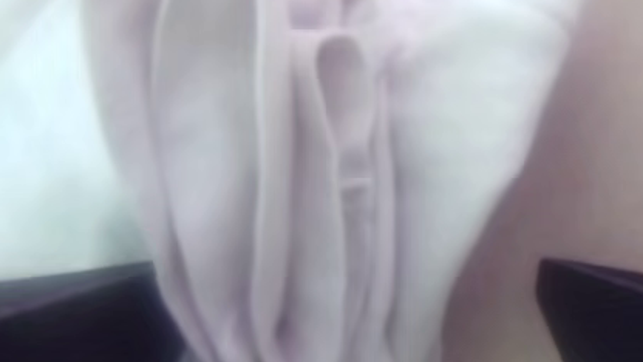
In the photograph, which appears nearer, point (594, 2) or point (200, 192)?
point (200, 192)

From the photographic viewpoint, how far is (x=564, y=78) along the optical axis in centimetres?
11.7

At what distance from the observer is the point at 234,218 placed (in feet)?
0.26

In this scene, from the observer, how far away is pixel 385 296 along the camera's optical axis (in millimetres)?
88

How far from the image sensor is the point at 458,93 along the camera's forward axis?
3.20 inches

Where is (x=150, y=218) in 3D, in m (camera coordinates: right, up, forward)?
(-0.026, -0.006, 0.077)

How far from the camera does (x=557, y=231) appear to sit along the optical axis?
0.399ft

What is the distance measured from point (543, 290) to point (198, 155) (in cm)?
7.5

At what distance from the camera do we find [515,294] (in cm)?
12.8

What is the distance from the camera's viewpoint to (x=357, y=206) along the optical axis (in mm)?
85

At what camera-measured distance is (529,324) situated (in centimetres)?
12.7

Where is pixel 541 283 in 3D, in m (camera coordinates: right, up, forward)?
(0.046, -0.022, 0.104)

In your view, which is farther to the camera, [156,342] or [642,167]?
[642,167]

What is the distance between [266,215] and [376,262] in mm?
21

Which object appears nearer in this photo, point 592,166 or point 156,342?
point 156,342

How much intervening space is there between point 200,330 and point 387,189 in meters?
0.04

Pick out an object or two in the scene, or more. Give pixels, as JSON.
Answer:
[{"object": "shirt", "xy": [337, 293]}]

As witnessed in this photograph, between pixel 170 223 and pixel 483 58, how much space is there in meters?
0.06
